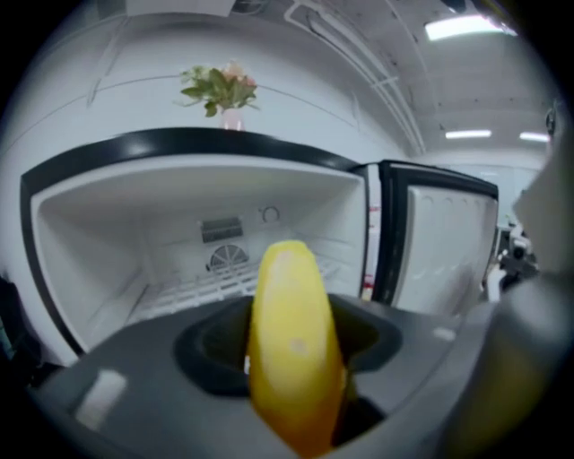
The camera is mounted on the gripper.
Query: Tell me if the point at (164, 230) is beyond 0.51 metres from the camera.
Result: no
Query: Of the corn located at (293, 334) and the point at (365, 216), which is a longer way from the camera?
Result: The point at (365, 216) lies farther out.
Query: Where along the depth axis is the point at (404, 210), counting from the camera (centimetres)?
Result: 15.8 centimetres.
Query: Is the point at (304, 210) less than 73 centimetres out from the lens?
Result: yes
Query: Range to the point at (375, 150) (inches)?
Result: Close to 67.2 inches.
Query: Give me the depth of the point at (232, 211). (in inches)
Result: Maybe 10.9 inches.
